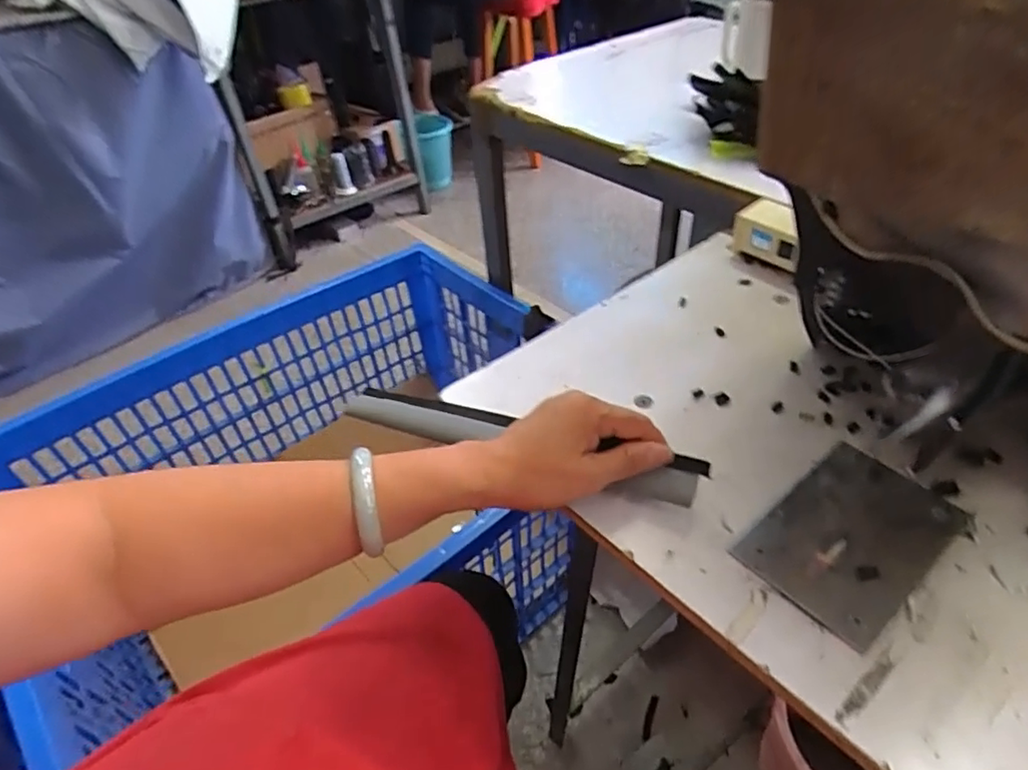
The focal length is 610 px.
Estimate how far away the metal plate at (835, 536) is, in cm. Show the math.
Edges: (909, 476), (798, 609)
Physical span ≈ 11.3 cm
Apparent span = √((909 − 798)² + (609 − 476)²) = 173 px
Depth = focal length × physical span ÷ apparent span = 610 × 11.3 ÷ 173 = 39.8 cm
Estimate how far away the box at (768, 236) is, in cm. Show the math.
Edges: (764, 198), (764, 264)
Physical span ≈ 6.8 cm
Apparent span = 264 − 198 = 66 px
Depth = focal length × physical span ÷ apparent span = 610 × 6.8 ÷ 66 = 62.8 cm
